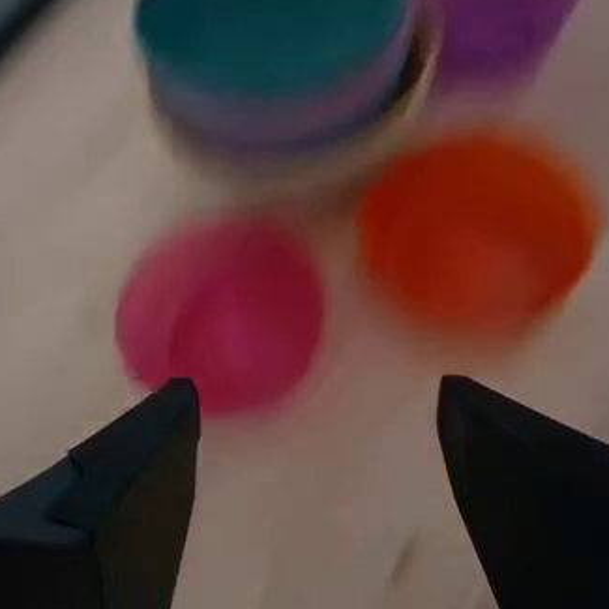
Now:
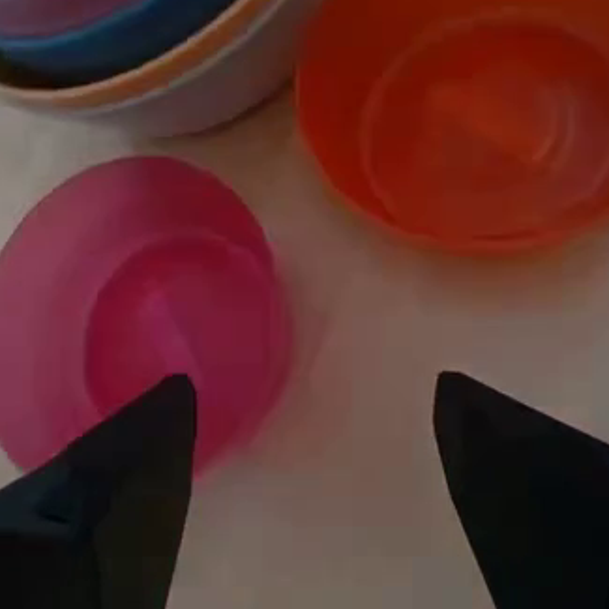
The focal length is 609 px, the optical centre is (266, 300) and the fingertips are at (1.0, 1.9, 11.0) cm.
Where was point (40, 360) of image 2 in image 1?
[151, 331]
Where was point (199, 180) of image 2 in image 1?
[283, 241]
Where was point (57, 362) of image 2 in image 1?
[159, 335]
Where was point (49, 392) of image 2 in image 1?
[150, 352]
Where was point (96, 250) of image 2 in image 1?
[200, 269]
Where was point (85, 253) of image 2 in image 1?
[193, 270]
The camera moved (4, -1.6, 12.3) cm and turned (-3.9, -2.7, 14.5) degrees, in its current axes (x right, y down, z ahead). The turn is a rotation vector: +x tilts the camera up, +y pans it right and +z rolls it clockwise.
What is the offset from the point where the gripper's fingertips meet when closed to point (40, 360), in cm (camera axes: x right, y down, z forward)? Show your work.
Same point in image 1: (151, 331)
Lens distortion: small
With the camera's turn undone = (151, 331) rotated by (3.9, 2.7, -14.5) degrees = (187, 314)
Shift in x = 187 - 40 = 147 px
Pixels from centre = 187 - 266 = -79 px
Depth = (focal length · move right - pixels from centre · move ahead) / shift = (609 · 4 - (-79) · 12.3) / 147 = (2436 - (-971.7)) / 147 = 3407.7 / 147 = 23.2 cm
Right of the camera = (x - centre x) · depth / focal length = (40 - 266) · 23.2 / 609 = -8.6 cm
Down from the camera = (y - centre y) · depth / focal length = (360 - 300) · 23.2 / 609 = 2.3 cm
From the fingertips = (right, down, depth) - fingertips = (-8.6, 2.3, 23.2) - (1.0, 1.9, 11.0) = (-9.6, 0.4, 12.2) cm
Between the fingers? no
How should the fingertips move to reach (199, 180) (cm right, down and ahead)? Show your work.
Same point in image 1: (283, 241)
Lens distortion: small
With the camera's turn undone = (283, 241) rotated by (3.9, 2.7, -14.5) degrees = (291, 193)
Shift in x = 291 - 199 = 92 px
Pixels from centre = 291 - 266 = 25 px
Depth = (focal length · move right - pixels from centre · move ahead) / shift = (609 · 4 - 25 · 12.3) / 92 = (2436 - 307.5) / 92 = 2128.5 / 92 = 23.1 cm
Right of the camera = (x - centre x) · depth / focal length = (199 - 266) · 23.1 / 609 = -2.5 cm
Down from the camera = (y - centre y) · depth / focal length = (180 - 300) · 23.1 / 609 = -4.6 cm
From the fingertips = (right, down, depth) - fingertips = (-2.5, -4.6, 23.1) - (1.0, 1.9, 11.0) = (-3.5, -6.5, 12.1) cm
Between the fingers? no
